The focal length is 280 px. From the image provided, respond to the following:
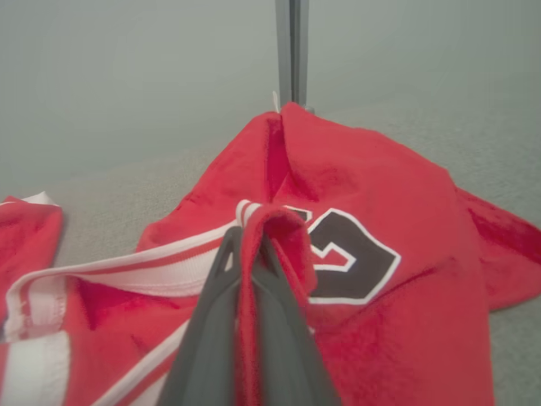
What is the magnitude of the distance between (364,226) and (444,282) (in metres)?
0.05

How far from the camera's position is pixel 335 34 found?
625 millimetres

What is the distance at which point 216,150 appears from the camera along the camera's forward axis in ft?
1.08

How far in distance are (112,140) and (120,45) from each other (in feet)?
0.60

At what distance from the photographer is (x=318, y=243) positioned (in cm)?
13.7

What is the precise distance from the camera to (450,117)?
0.36 metres

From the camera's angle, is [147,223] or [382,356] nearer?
[382,356]

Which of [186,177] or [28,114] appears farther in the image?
[28,114]

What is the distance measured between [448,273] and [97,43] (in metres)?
0.60

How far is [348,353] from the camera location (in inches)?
5.04

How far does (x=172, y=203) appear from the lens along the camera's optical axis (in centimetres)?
24.7

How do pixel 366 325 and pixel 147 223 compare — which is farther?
pixel 147 223

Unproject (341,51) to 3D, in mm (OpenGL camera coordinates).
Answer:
(161, 345, -653)

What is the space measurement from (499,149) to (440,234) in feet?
0.68

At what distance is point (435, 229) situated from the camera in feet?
0.52

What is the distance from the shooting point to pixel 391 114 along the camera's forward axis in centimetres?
37.1

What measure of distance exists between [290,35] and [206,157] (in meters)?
0.42

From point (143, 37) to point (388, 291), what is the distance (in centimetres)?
57.2

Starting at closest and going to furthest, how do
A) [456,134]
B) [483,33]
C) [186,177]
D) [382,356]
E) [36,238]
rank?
[382,356], [36,238], [186,177], [456,134], [483,33]

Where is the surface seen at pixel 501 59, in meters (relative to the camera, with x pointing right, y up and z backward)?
(0.659, 0.410, -0.817)

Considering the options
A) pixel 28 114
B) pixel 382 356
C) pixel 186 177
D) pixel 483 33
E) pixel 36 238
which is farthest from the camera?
pixel 483 33

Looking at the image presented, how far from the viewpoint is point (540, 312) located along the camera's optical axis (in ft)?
0.53

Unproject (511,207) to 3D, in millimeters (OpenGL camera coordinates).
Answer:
(189, -4, -223)
